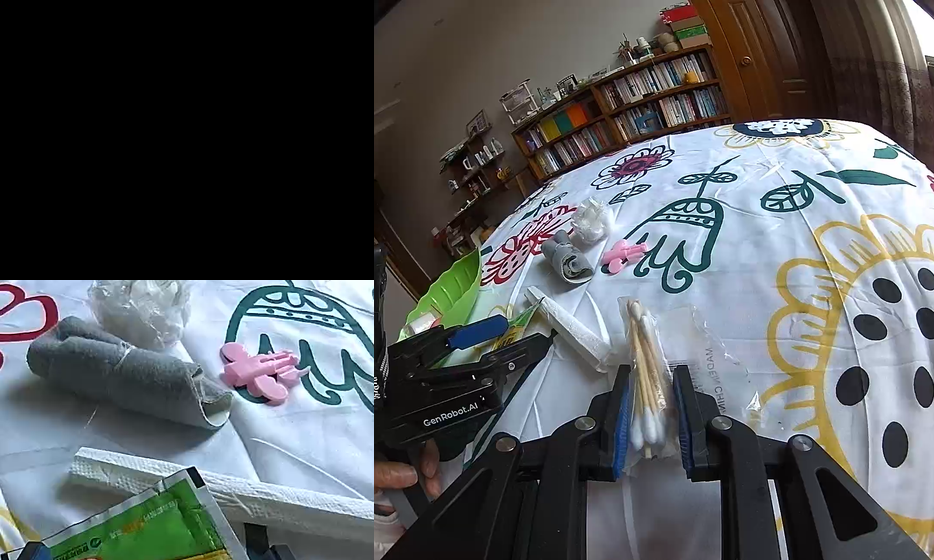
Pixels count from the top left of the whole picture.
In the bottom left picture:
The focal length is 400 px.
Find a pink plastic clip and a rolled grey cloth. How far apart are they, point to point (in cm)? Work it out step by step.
Pink plastic clip: pixel (258, 373), depth ~ 17.6 cm
Rolled grey cloth: pixel (122, 376), depth ~ 15.5 cm
Difference across the image ~ 6.0 cm
Depth difference = 17.6 - 15.5 = 2.1 cm
Straight-line distance = sqrt(difference across the image**2 + depth difference**2) = sqrt(6.0**2 + 2.1**2) = 6.4 cm
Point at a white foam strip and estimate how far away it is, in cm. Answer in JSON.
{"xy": [258, 499], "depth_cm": 12.8}
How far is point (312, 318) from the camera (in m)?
0.215
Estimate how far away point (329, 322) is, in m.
0.212
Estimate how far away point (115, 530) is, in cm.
12.2
